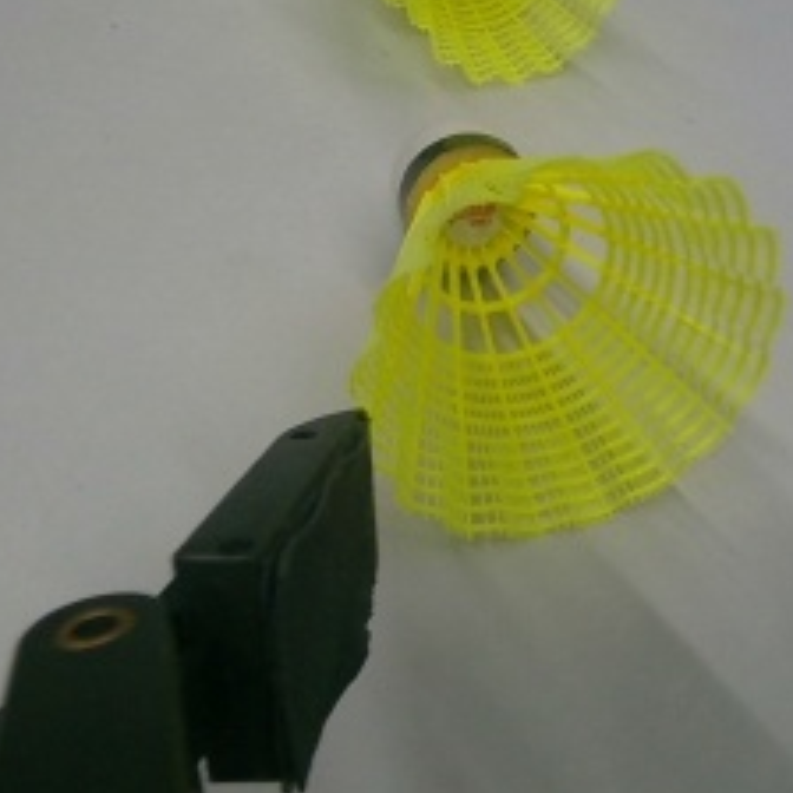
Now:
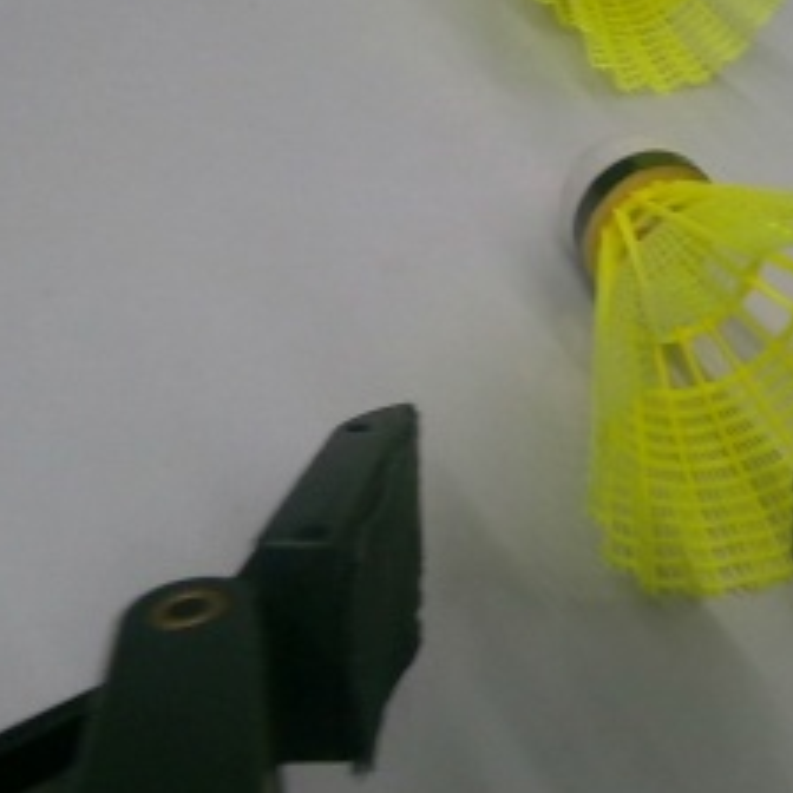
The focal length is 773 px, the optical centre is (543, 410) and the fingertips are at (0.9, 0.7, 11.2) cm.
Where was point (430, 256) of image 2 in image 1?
[276, 248]
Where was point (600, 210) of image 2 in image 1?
[414, 192]
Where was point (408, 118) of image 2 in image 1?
[262, 121]
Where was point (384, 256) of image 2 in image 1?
[233, 250]
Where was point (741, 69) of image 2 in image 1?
[596, 56]
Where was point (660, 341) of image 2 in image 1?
[485, 310]
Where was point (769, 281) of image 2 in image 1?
[578, 244]
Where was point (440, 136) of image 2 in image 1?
[292, 136]
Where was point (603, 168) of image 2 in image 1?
[417, 153]
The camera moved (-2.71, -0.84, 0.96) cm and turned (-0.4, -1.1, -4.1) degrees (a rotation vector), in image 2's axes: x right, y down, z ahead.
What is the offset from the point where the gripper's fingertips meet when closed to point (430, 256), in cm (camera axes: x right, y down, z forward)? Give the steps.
In image 1: (276, 248)
Lens distortion: small
Corrected for the turn = (276, 248) rotated by (0.4, 1.1, 4.1) degrees = (304, 225)
Disparity in x = 304 - 430 = -126 px
Pixels from centre = 304 - 543 = -239 px
Depth = (focal length × move right - pixels from centre × move ahead) / disparity = (773 × (-2.71) - (-239) × 0.96) / (-126) = (-2094.83 - (-229.44)) / (-126) = -1865.39 / (-126) = 14.8 cm
Right of the camera = (x - centre x) × depth / focal length = (430 - 543) × 14.8 / 773 = -2.2 cm
Down from the camera = (y - centre y) × depth / focal length = (256 - 410) × 14.8 / 773 = -2.9 cm
From the fingertips = (right, down, depth) - fingertips = (-2.2, -2.9, 14.8) - (0.9, 0.7, 11.2) = (-3.1, -3.6, 3.6) cm
Is that point where the fingertips would close? no
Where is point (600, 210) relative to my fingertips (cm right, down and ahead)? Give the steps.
In image 1: (414, 192)
Lens distortion: small
Corrected for the turn = (414, 192) rotated by (0.4, 1.1, 4.1) degrees = (445, 179)
Disparity in x = 445 - 600 = -155 px
Pixels from centre = 445 - 543 = -98 px
Depth = (focal length × move right - pixels from centre × move ahead) / disparity = (773 × (-2.71) - (-98) × 0.96) / (-155) = (-2094.83 - (-94.08)) / (-155) = -2000.75 / (-155) = 12.9 cm
Right of the camera = (x - centre x) × depth / focal length = (600 - 543) × 12.9 / 773 = 1.0 cm
Down from the camera = (y - centre y) × depth / focal length = (210 - 410) × 12.9 / 773 = -3.3 cm
From the fingertips = (right, down, depth) - fingertips = (1.0, -3.3, 12.9) - (0.9, 0.7, 11.2) = (0.1, -4.0, 1.7) cm
Is that point where the fingertips would close? no
